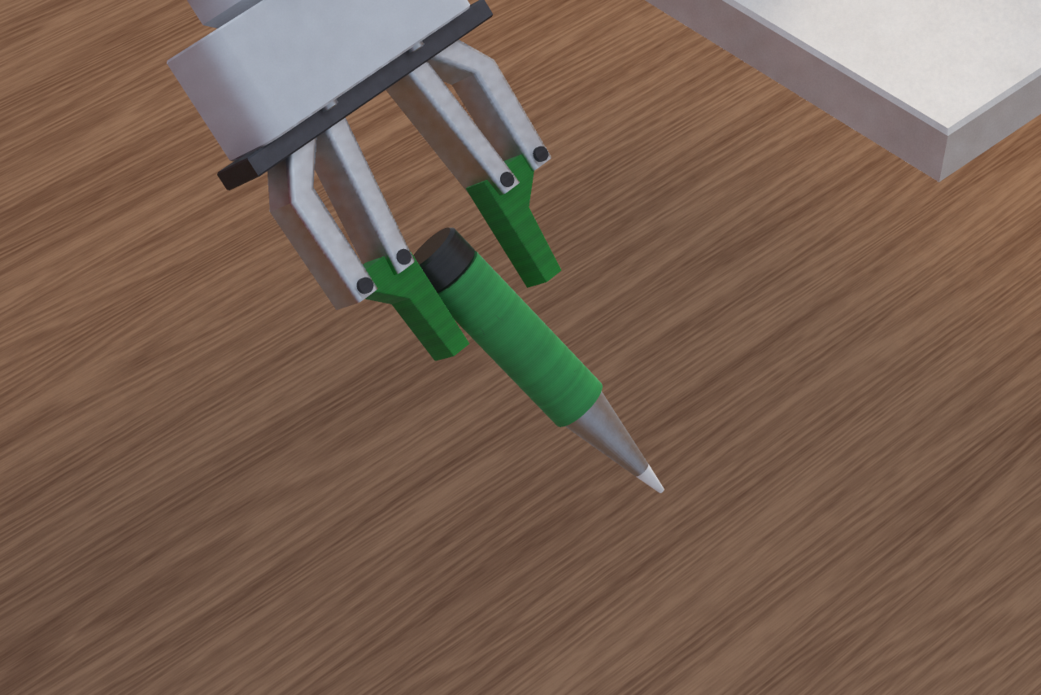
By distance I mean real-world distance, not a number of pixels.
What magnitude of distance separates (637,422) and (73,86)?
0.75m

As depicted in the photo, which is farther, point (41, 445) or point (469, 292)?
point (41, 445)

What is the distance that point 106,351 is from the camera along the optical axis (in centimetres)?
191.3

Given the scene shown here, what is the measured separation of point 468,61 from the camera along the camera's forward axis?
607 mm

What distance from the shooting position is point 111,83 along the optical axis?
219.7 centimetres

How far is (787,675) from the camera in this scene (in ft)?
5.44

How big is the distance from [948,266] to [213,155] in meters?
0.74

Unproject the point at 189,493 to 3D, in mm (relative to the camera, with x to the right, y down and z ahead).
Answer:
(-283, 125, 1791)

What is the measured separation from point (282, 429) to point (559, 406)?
125.5 centimetres

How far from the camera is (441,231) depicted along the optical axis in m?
0.60

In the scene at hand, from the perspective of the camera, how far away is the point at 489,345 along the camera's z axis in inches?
23.81

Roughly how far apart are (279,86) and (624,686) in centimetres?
114.6

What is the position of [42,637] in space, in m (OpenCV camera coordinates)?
(-0.383, 0.233, 1.682)

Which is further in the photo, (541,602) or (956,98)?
(541,602)

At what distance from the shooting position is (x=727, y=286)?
1.98m

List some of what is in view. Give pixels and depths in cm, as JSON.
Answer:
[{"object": "marker", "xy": [527, 349], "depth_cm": 60.4}]

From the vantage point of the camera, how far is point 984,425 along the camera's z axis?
185.3cm

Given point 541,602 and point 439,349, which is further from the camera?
point 541,602
